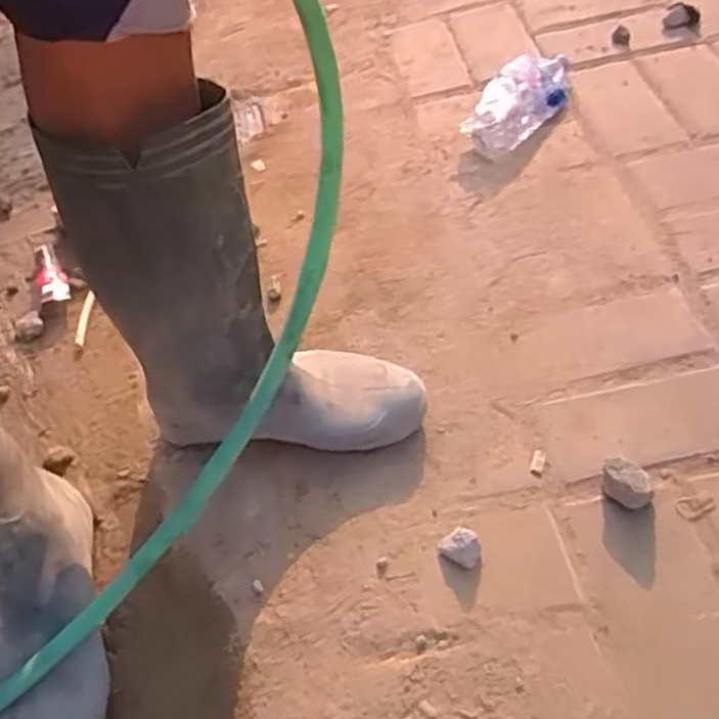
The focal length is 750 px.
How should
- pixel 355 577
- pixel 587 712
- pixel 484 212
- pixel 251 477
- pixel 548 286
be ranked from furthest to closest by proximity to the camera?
pixel 484 212
pixel 548 286
pixel 251 477
pixel 355 577
pixel 587 712

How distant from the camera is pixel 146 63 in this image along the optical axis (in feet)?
1.600

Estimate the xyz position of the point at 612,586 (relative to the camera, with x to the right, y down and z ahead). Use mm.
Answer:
(207, 186, 618)

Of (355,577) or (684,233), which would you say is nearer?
(355,577)

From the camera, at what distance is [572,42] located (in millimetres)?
1158

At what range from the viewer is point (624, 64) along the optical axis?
104.3 centimetres

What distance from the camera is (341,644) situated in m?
0.617

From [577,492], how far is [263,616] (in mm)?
296

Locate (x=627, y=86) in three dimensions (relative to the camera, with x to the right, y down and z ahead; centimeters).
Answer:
(35.6, -36.3, 101.8)

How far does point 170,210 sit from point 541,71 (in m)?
0.695

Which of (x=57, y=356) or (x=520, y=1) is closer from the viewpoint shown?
(x=57, y=356)

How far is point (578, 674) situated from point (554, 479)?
0.566ft

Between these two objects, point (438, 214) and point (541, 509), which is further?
point (438, 214)

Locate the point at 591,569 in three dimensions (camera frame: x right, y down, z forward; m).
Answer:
(0.194, 0.176, 0.632)

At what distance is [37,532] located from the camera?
59.1 centimetres

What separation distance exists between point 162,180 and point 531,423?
0.414 m

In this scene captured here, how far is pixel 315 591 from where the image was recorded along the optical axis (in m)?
0.651

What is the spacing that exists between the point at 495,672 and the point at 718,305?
17.46 inches

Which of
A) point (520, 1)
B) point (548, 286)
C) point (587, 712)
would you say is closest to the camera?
point (587, 712)

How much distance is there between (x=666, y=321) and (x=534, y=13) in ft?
2.240

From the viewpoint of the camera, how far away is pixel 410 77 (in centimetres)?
113.0

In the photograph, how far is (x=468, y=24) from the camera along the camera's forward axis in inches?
46.54

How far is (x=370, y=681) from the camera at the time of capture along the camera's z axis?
597 mm
